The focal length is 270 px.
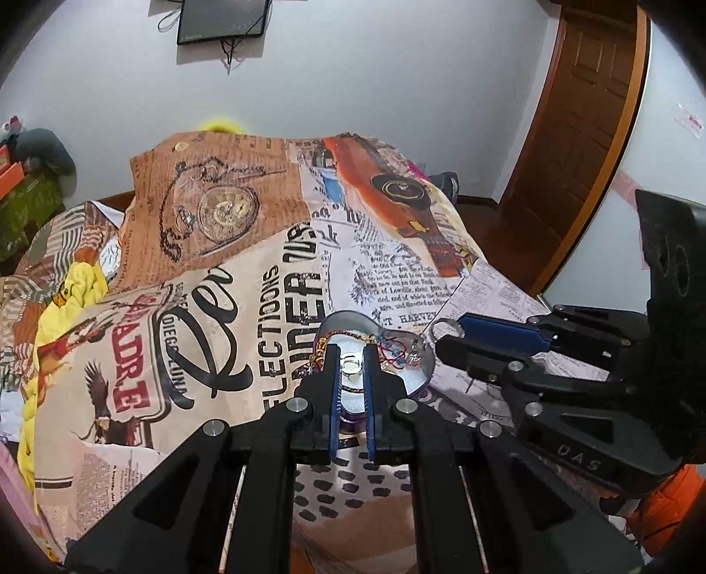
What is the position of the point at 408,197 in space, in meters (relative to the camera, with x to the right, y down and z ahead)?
(0.135, -0.216, 0.645)

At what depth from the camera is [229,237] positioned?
457 millimetres

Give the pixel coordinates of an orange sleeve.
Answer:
[667, 507]

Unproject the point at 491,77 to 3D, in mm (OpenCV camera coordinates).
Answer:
(901, -1361, 1217)

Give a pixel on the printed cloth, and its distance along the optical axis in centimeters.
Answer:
[229, 274], 31.1 centimeters

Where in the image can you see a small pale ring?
(351, 365)

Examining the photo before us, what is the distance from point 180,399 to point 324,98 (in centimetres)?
140.7

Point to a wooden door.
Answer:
(587, 132)

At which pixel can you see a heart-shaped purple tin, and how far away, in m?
[420,381], 0.199 m

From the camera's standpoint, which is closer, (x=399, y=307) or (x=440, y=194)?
(x=399, y=307)

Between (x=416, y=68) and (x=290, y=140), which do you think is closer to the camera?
(x=290, y=140)

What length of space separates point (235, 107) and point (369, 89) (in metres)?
0.691

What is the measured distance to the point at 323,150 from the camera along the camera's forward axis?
27.78 inches

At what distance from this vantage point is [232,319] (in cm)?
26.8

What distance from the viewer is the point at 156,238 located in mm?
419

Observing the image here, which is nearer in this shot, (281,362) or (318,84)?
(281,362)

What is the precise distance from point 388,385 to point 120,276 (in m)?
0.549

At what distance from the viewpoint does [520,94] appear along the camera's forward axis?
1.346 metres

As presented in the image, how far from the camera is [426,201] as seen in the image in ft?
2.125

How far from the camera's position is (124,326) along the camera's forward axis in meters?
0.201

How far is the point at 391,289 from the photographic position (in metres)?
0.309

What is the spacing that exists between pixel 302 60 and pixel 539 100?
1.689 metres
